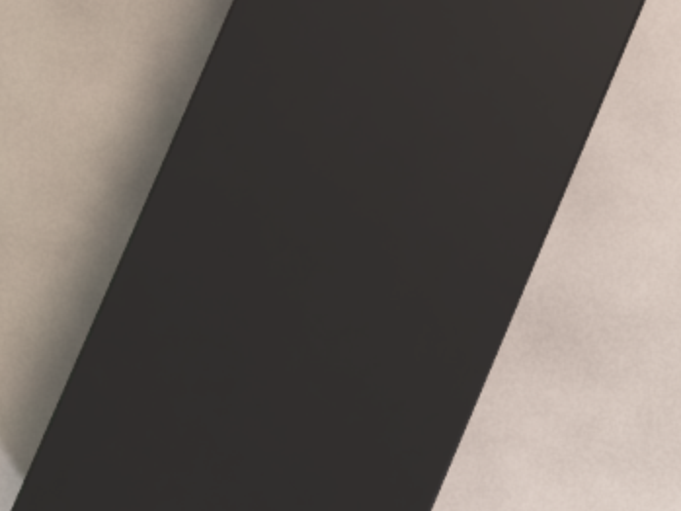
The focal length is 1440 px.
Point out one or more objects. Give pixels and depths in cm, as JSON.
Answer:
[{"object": "box", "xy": [346, 225], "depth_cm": 25.0}]

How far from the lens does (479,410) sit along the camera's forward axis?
28.6 cm

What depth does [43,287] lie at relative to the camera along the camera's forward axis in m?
0.287

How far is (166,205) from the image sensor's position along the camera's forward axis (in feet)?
0.820

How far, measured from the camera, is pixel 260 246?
250 millimetres

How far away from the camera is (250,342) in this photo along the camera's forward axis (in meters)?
0.248

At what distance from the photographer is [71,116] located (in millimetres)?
291
